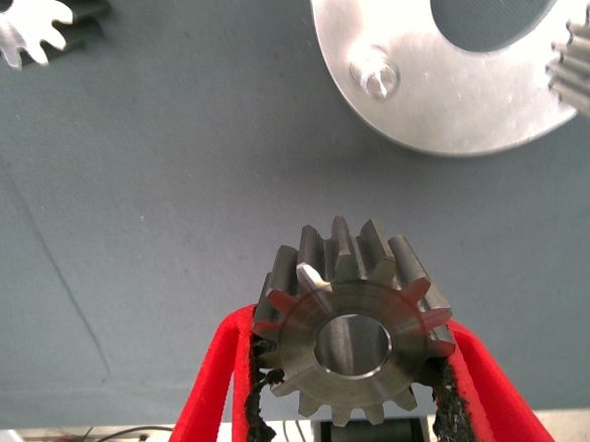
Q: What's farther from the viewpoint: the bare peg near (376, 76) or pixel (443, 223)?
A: Pixel (443, 223)
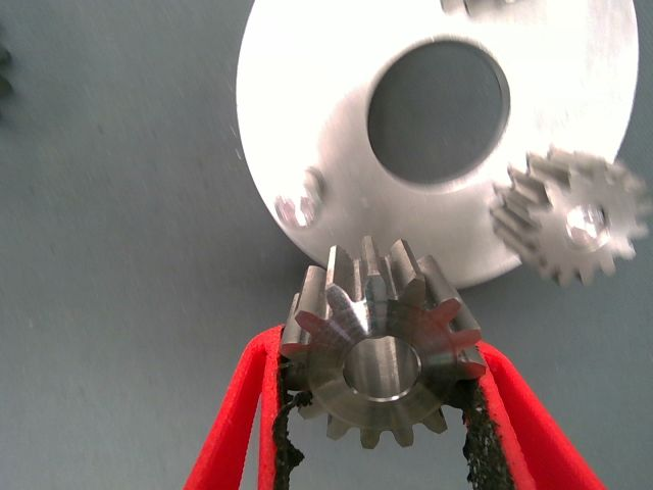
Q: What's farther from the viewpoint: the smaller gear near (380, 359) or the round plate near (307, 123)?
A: The round plate
